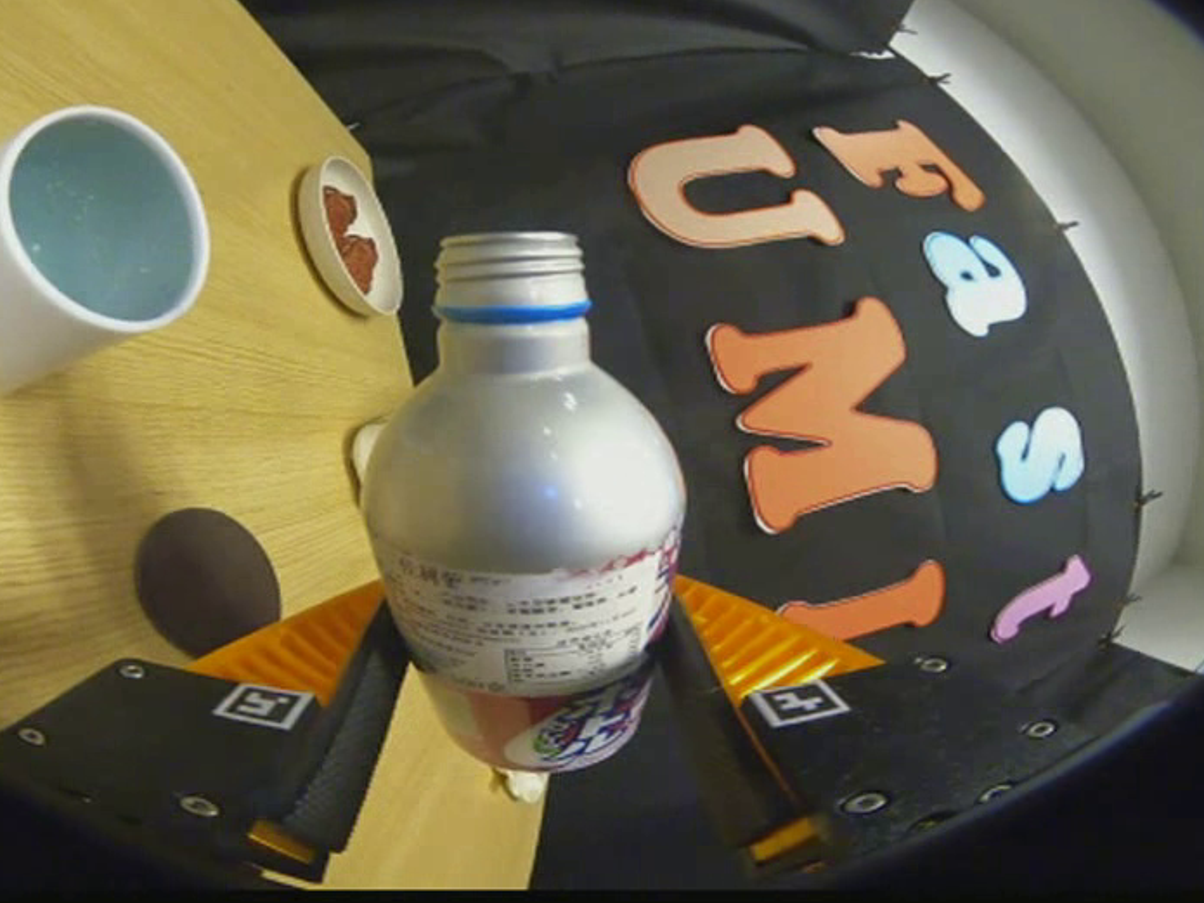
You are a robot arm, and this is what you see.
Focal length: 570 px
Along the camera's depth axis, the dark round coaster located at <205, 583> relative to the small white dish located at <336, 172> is closer.
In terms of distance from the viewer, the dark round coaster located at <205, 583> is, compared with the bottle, farther.
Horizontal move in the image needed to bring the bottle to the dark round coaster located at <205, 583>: left.
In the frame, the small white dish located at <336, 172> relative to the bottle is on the left.
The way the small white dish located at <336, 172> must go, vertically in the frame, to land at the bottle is down.
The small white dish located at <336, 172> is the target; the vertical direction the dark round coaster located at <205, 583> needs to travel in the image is up.
